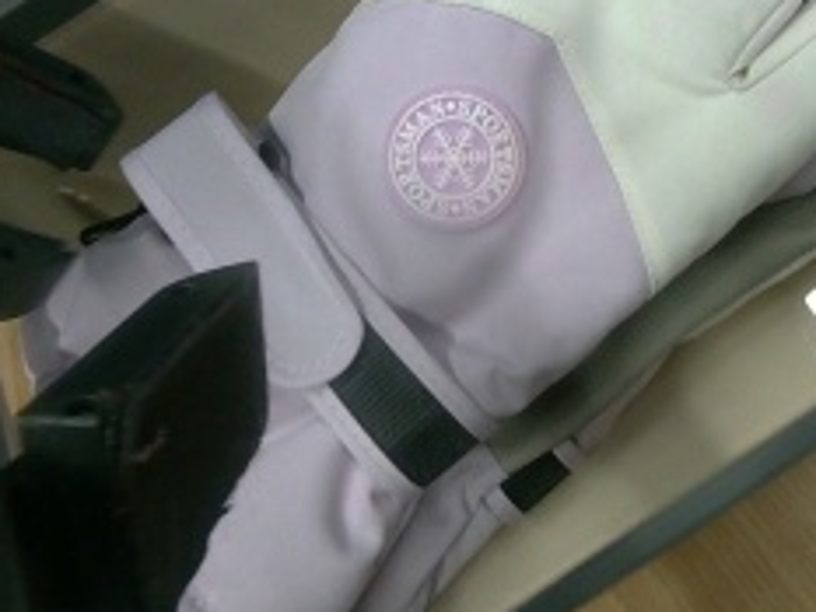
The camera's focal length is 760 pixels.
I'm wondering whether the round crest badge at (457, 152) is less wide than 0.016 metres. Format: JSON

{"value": false}

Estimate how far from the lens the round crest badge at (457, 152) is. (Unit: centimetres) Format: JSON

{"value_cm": 16.2}

